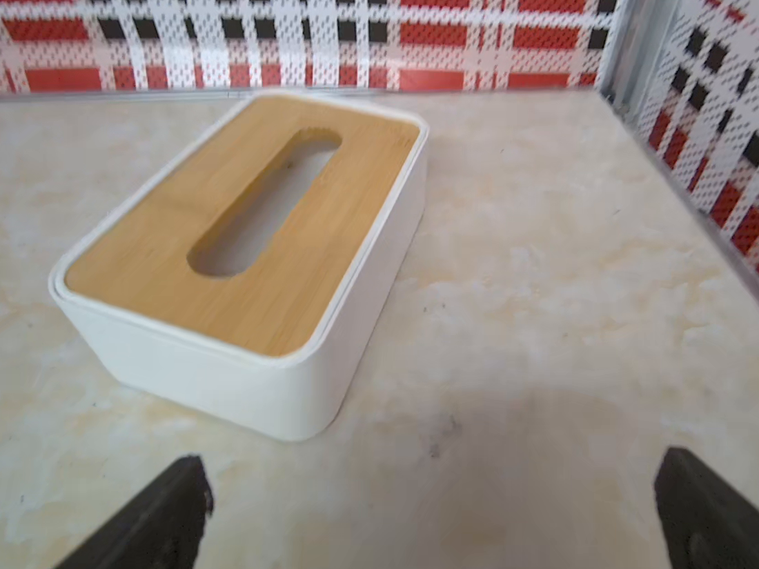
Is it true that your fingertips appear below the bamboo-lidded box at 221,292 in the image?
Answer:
yes
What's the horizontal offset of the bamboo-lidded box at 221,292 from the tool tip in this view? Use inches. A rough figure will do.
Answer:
3 left
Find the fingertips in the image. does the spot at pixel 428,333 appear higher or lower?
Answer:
higher
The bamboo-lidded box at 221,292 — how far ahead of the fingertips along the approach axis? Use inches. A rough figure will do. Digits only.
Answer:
4
